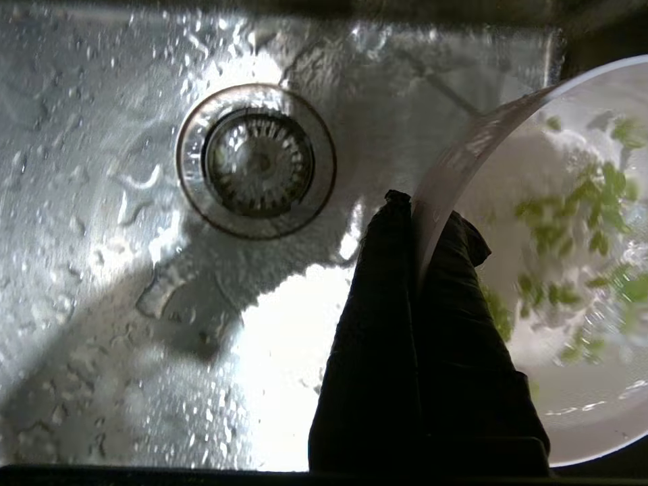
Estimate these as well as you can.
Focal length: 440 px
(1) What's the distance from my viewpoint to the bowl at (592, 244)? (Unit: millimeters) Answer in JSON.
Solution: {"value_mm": 160}
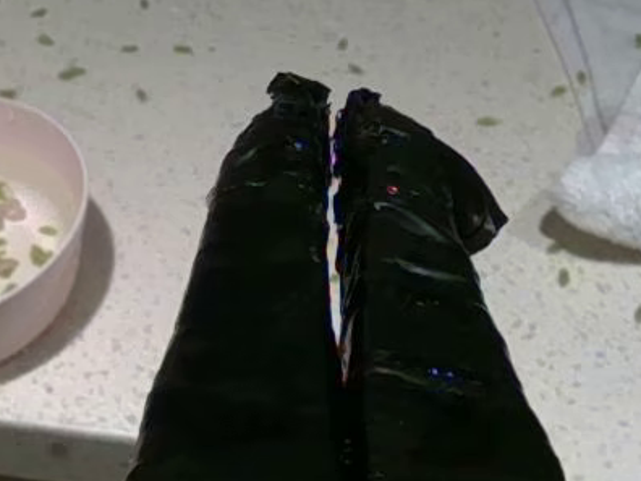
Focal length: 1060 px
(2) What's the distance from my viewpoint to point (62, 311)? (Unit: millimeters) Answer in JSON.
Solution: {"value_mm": 398}
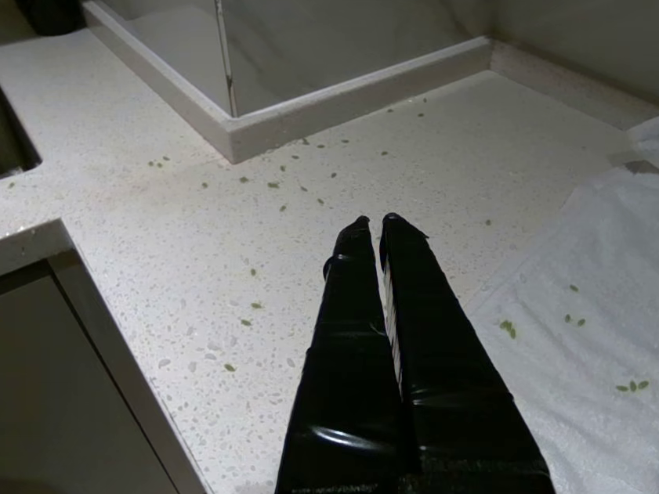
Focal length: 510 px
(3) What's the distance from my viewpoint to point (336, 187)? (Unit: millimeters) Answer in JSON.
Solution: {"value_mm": 517}
